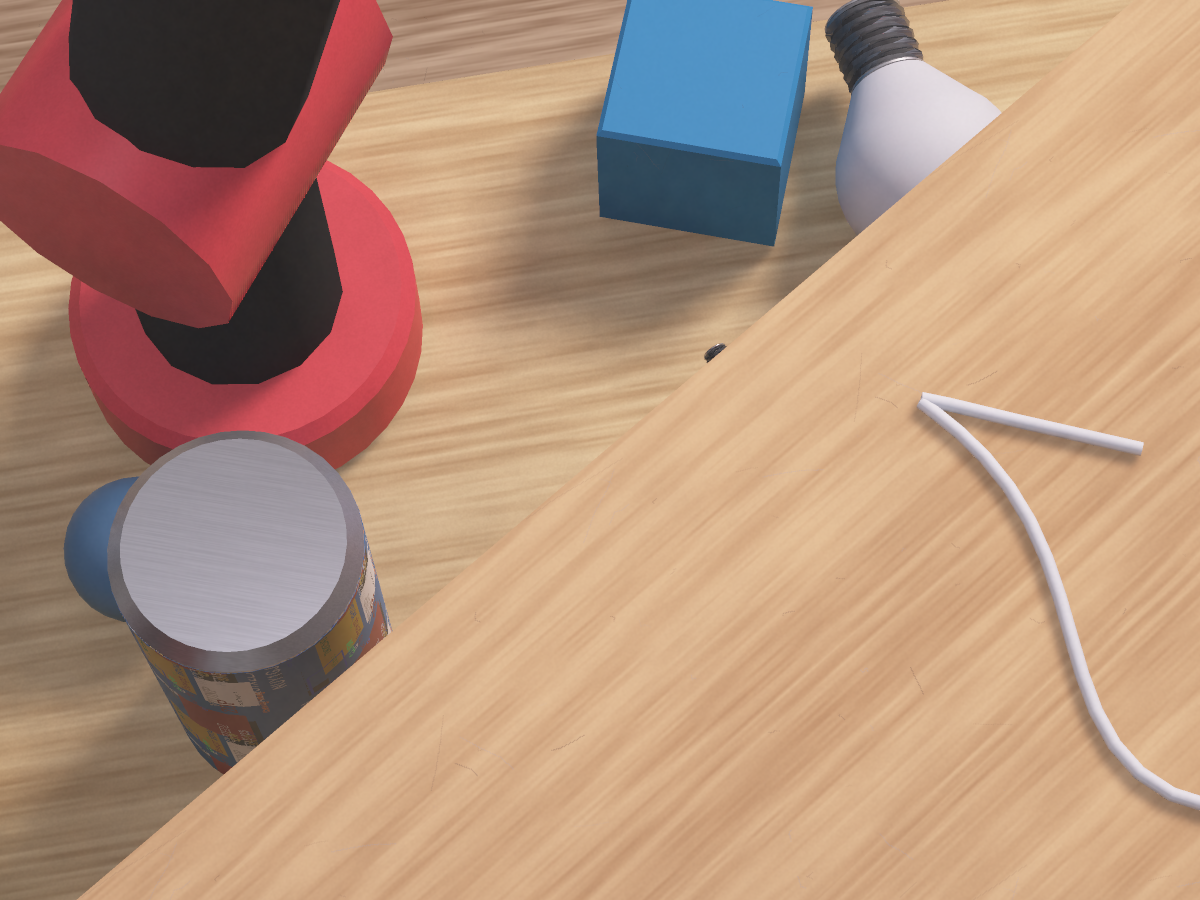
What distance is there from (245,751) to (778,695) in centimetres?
20.9

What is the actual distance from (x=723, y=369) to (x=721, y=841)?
11.2 cm

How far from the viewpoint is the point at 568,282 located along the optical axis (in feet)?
2.877

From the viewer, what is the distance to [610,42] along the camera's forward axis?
6.092ft

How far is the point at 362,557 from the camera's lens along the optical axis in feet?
2.355

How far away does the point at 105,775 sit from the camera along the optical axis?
820mm

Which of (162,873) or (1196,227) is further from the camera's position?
(1196,227)

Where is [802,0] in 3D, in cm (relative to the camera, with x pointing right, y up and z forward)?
(13.4, 29.9, 186.6)

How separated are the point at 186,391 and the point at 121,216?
0.136m

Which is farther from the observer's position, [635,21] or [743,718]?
[635,21]

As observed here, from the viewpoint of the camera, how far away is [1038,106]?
0.674 meters

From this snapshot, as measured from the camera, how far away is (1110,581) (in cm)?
62.8

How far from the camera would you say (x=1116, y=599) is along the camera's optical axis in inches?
24.66

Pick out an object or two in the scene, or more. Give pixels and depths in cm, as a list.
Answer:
- block (703, 115): 83.5 cm

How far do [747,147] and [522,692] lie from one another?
0.857ft

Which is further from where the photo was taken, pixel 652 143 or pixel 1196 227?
pixel 652 143

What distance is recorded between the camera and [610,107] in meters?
0.837

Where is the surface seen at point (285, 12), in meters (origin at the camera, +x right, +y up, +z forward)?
(-0.068, 0.095, 0.611)
